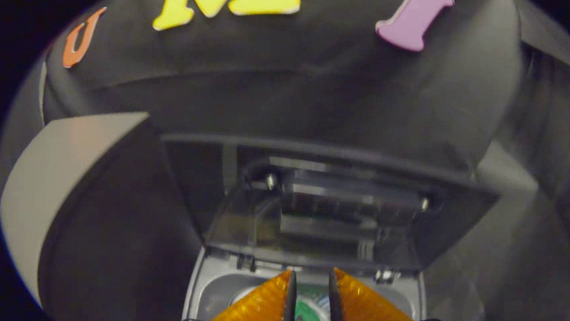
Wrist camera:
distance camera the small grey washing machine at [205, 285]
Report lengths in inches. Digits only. 9.4
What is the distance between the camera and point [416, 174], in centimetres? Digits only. 17.1
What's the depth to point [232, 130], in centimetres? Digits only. 56.5
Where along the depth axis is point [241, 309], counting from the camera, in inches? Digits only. 3.2
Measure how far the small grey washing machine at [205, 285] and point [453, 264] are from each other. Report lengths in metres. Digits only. 0.682
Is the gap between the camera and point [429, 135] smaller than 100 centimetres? Yes.
